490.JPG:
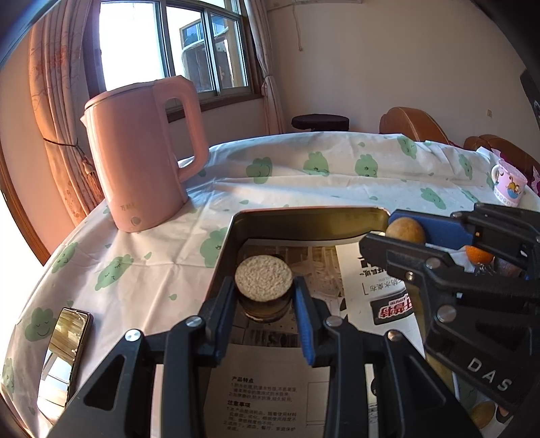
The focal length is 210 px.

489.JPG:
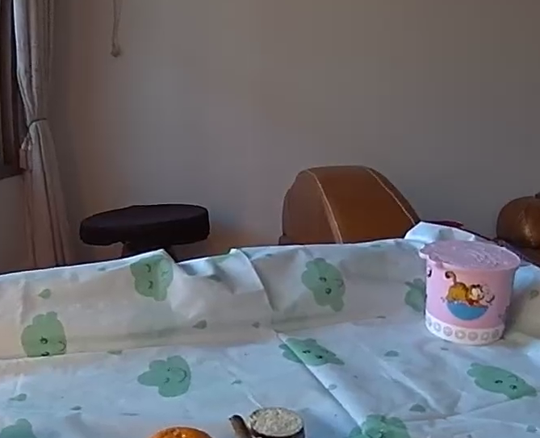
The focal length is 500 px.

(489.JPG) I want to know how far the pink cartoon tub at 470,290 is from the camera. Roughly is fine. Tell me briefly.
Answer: Around 433 millimetres.
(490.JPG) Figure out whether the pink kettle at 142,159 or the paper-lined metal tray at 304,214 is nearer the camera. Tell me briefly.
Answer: The paper-lined metal tray is nearer.
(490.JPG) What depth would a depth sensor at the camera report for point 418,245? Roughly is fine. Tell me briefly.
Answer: About 75 millimetres.
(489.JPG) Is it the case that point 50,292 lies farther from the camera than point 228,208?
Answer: nope
